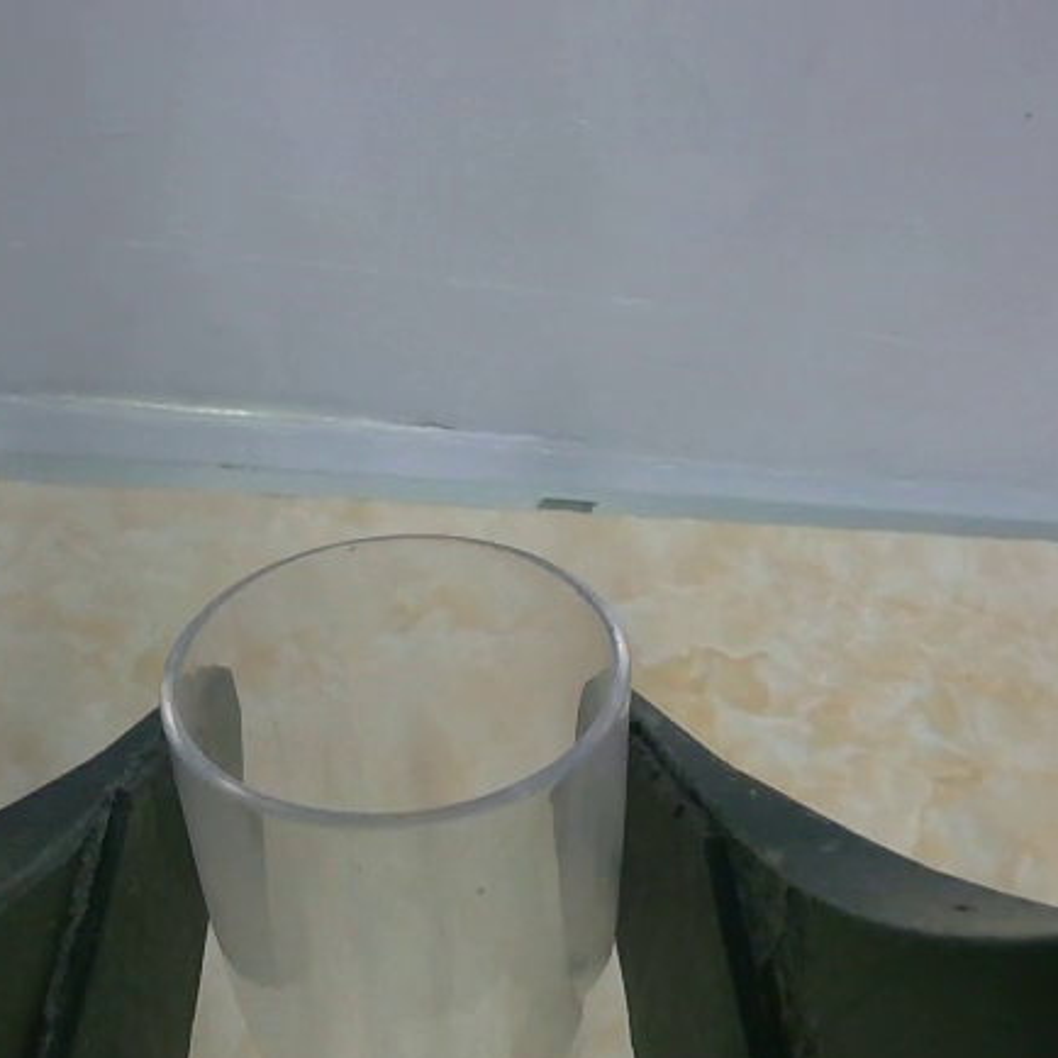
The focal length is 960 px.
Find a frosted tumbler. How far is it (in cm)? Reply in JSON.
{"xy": [393, 708], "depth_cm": 15.4}
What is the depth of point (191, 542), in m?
0.367
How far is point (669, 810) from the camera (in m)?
0.100
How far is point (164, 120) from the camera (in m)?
0.276
